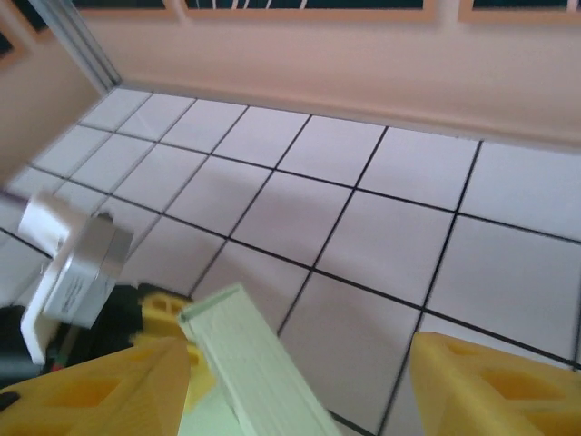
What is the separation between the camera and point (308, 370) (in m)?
0.28

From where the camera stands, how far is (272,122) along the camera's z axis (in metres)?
0.47

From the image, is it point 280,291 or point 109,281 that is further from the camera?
point 280,291

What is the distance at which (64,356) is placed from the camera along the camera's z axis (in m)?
0.19

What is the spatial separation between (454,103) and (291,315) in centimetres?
28.5

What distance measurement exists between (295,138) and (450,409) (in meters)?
0.40

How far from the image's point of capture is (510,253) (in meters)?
0.29

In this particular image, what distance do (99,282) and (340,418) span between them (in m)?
0.19

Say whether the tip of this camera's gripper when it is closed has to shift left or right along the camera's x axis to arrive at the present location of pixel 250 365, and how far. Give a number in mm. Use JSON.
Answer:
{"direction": "left", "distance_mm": 23}

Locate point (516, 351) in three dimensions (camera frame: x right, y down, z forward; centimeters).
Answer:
(16.0, 9.1, 25.1)

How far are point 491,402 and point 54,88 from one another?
76.7 cm

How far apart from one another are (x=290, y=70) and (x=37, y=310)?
400 millimetres

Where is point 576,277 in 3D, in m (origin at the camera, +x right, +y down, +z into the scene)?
(0.217, 0.042, 0.269)

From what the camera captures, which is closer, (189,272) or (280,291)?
(280,291)

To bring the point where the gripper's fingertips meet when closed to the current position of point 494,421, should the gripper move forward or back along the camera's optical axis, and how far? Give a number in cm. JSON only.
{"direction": "back", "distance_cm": 3.7}

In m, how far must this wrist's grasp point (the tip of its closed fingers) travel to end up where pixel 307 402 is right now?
0.09

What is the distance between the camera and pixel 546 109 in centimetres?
34.4

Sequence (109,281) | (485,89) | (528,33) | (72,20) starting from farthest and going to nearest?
(72,20) > (485,89) > (528,33) > (109,281)

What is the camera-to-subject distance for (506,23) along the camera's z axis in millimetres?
307

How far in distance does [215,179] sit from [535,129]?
34.6cm

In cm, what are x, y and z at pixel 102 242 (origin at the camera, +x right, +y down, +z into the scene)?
(-9.3, 1.0, 17.6)

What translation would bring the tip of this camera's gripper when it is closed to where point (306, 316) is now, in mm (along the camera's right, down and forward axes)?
(12, 46, 210)

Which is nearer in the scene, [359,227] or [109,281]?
[109,281]

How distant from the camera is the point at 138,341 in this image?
22.1 cm

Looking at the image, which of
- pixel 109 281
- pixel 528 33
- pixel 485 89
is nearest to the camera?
pixel 109 281

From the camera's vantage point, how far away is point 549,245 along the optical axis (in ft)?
0.94

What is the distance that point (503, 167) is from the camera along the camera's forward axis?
34.2 centimetres
